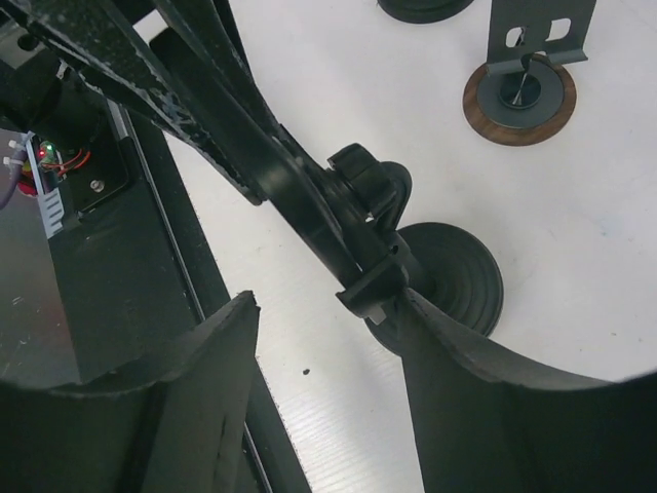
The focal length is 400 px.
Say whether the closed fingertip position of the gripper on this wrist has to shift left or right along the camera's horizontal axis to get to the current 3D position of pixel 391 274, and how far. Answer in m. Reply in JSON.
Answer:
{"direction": "right", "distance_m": 0.024}

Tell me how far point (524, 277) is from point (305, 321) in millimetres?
184

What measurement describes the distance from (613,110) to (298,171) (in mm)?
351

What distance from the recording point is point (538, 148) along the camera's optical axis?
0.343 meters

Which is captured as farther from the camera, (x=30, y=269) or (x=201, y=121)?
(x=30, y=269)

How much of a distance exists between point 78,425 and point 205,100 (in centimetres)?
7.7

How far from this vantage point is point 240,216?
1.287ft

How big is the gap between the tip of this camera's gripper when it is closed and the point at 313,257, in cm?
21.5

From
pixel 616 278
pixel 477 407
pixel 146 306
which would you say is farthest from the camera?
pixel 146 306

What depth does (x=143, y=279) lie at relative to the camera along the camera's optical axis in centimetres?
39.6

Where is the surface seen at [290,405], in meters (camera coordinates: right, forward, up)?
(-0.033, 0.334, -0.128)

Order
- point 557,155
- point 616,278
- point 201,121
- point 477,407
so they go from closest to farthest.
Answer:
1. point 477,407
2. point 201,121
3. point 616,278
4. point 557,155

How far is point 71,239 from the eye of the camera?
1.409 ft

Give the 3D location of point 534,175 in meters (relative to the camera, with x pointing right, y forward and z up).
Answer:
(0.174, 0.338, 0.065)

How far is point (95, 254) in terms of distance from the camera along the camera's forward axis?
0.418m

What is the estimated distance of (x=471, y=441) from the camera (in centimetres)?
7.2

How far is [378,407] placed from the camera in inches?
12.49

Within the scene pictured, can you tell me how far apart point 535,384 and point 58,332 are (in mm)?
463

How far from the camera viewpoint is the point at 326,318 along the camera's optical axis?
346 mm

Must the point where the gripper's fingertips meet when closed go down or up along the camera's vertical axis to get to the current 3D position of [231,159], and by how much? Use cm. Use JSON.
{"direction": "up", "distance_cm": 4.2}

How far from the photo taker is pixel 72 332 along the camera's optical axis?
1.307 ft

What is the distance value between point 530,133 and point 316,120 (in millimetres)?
197

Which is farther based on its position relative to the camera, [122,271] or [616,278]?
[122,271]

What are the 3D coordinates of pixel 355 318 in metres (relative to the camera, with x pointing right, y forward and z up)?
(0.022, 0.340, -0.057)

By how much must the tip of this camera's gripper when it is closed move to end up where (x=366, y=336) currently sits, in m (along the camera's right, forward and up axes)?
(0.032, 0.185, -0.053)

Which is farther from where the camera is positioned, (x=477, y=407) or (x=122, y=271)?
(x=122, y=271)

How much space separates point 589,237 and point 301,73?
31.4cm
